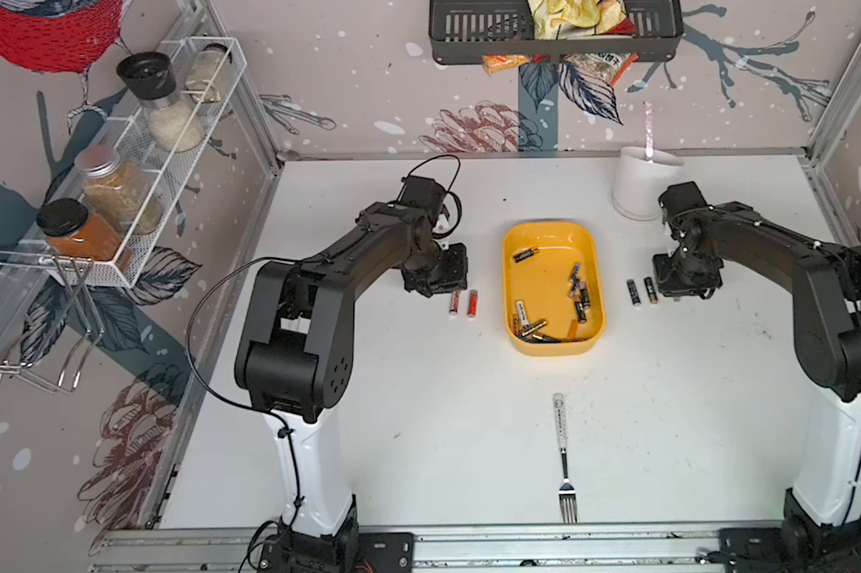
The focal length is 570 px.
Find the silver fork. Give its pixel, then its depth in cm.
(567, 498), 80.2 cm
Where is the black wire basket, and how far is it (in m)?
(468, 24), 0.960 m
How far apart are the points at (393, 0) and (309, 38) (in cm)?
18.6
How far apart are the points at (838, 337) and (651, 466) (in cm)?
40.5
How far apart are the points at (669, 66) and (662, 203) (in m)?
0.381
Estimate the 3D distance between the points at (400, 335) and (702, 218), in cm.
53.6
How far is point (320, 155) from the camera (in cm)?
126.9
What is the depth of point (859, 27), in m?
1.075
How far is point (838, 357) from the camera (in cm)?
53.7
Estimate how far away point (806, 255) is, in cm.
59.1
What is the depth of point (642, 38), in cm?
95.8
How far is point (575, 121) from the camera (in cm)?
123.9
